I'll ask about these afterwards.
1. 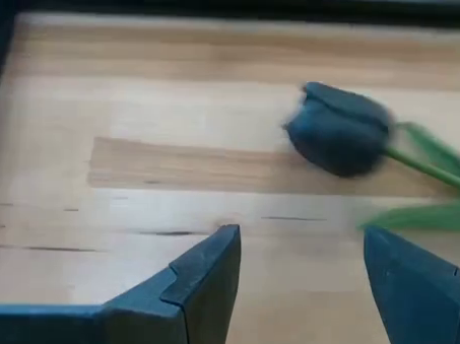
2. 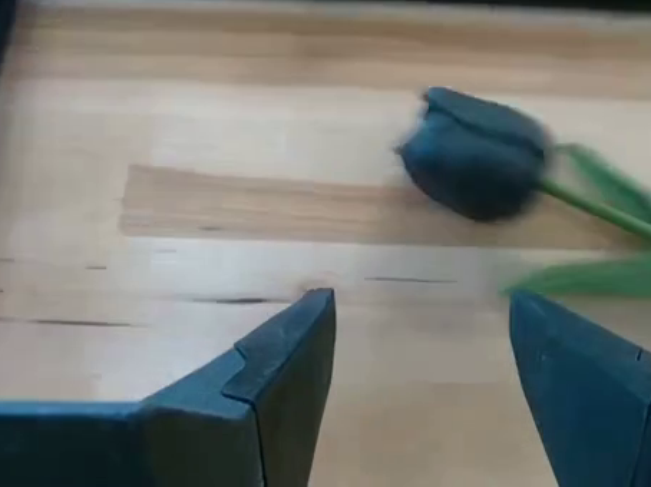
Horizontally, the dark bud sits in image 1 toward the right.
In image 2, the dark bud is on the right.
